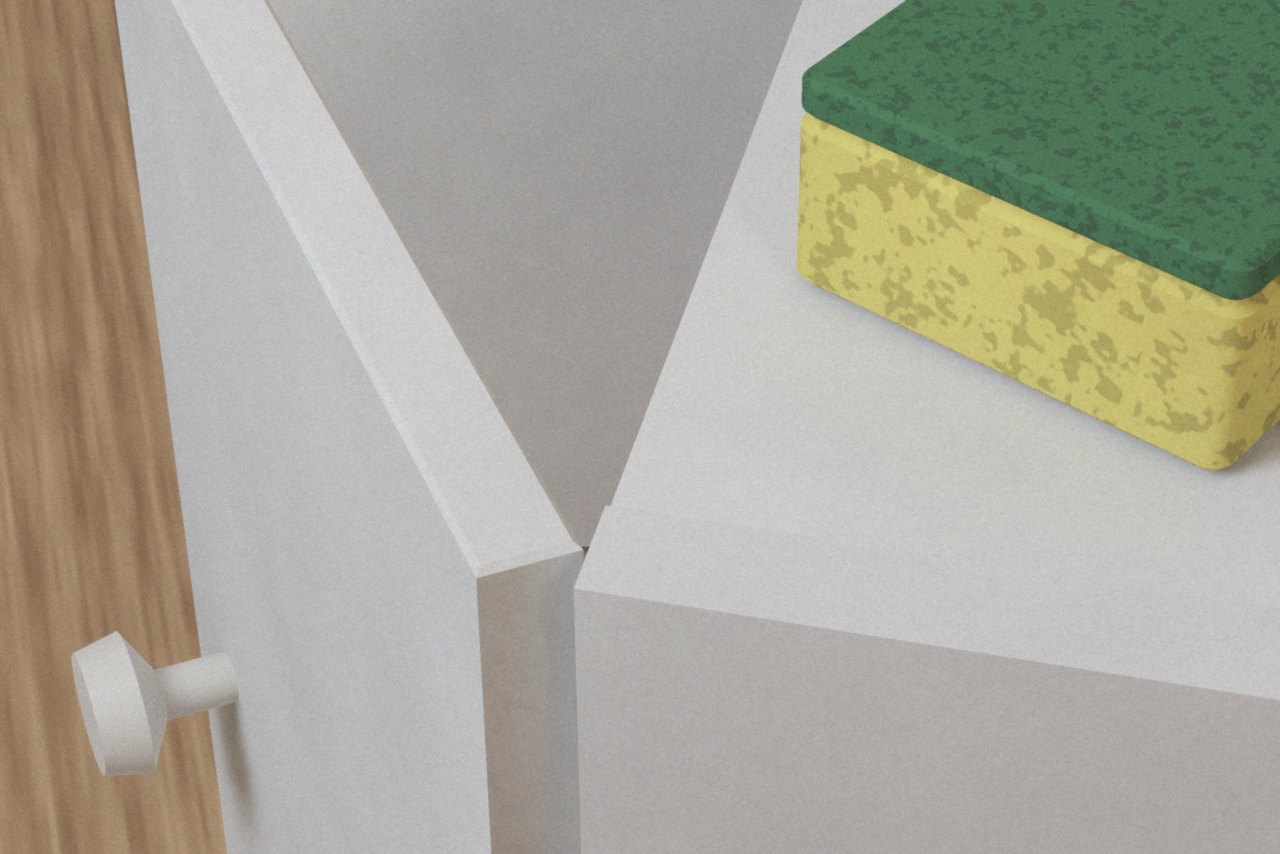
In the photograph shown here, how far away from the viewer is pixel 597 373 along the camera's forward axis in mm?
838

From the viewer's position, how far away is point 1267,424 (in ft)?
1.318

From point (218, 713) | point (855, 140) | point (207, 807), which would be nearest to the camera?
point (855, 140)

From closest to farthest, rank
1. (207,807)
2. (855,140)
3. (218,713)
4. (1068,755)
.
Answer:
(1068,755)
(855,140)
(218,713)
(207,807)

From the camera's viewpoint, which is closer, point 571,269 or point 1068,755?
point 1068,755

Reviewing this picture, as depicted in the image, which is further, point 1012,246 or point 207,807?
point 207,807

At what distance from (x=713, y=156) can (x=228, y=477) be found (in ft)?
0.899

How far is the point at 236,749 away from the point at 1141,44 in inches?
11.01

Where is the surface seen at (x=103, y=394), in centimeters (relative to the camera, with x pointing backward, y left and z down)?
(-93.4, 15.8, -1.0)

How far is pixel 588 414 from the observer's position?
2.776 feet

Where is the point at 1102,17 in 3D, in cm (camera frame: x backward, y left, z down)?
(-42.0, -6.1, -5.4)

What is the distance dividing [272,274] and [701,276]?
7.1 centimetres

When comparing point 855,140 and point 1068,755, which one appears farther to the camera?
point 855,140

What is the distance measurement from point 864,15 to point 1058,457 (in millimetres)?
107

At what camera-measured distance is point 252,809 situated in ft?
2.046

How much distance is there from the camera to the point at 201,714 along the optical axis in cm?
83.0

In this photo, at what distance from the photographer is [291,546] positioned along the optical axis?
1.663ft

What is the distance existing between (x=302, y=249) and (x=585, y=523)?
0.435m

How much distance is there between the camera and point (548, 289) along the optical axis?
0.818m

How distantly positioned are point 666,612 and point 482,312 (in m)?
0.444

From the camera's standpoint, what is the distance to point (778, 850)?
1.323 feet

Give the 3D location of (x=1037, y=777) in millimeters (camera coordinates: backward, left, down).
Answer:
(-384, -48, 43)

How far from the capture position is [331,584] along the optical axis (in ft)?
1.579
